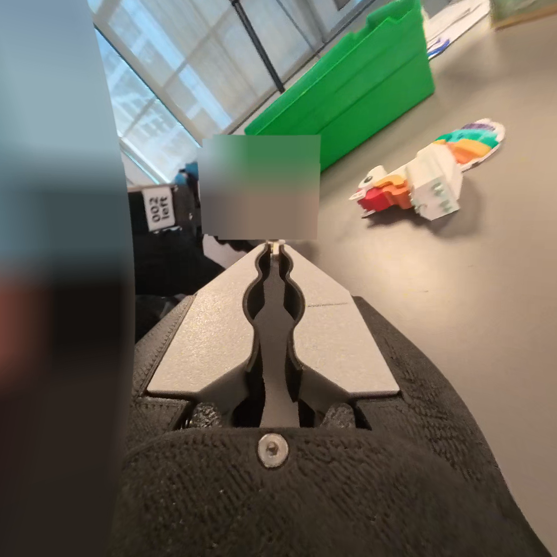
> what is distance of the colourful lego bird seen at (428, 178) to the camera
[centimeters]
About 17.7 cm
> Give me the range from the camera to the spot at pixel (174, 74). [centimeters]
About 240.0 cm
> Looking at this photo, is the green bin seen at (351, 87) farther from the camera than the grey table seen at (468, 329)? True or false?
True
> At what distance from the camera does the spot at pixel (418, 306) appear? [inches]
About 6.3 in
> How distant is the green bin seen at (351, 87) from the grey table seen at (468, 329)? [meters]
About 0.316 m
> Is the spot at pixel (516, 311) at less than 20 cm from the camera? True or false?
True
